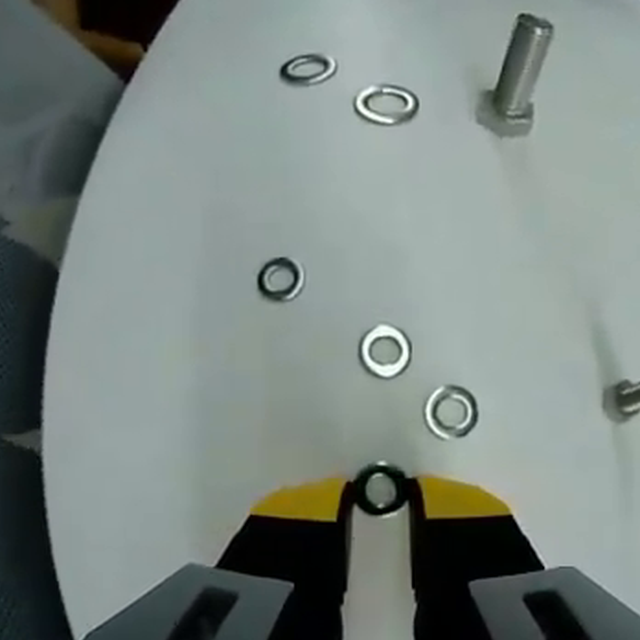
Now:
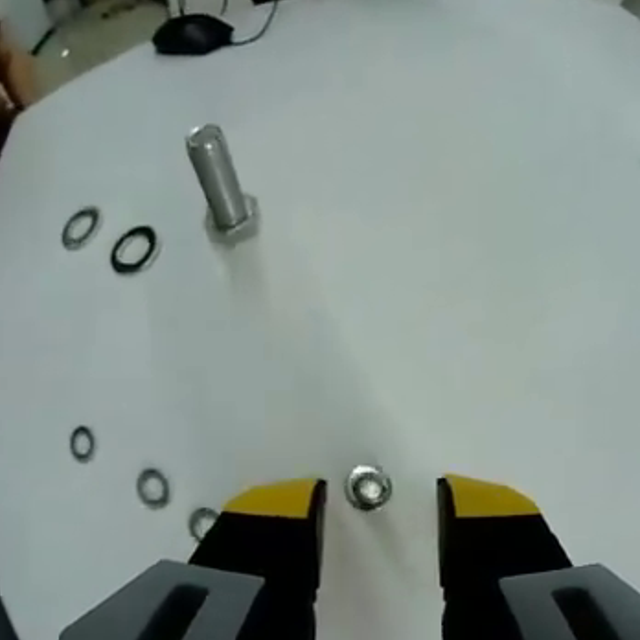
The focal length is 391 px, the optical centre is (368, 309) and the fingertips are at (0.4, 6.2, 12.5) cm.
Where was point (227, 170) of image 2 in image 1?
[538, 61]
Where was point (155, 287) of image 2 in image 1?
[401, 149]
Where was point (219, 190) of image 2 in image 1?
[521, 78]
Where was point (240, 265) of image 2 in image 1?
[509, 155]
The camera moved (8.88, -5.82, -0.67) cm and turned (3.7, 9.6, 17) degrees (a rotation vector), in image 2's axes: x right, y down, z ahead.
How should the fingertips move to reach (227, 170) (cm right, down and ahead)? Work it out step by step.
Same point in image 1: (538, 61)
Lens distortion: too large to triangulate
Depth: about 17.4 cm
Right of the camera: about -6.9 cm
Down from the camera: about -6.8 cm
From the fingertips = (right, down, depth) - fingertips = (-6.9, -6.8, 17.4) - (0.4, 6.2, 12.5) = (-7.3, -13.0, 4.9) cm
Between the fingers? no
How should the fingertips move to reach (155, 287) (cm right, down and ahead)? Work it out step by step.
Same point in image 1: (401, 149)
Lens distortion: too large to triangulate
Depth: about 19.8 cm
Right of the camera: about -12.1 cm
Down from the camera: about -1.2 cm
From the fingertips = (right, down, depth) - fingertips = (-12.1, -1.2, 19.8) - (0.4, 6.2, 12.5) = (-12.5, -7.4, 7.3) cm
Between the fingers? no
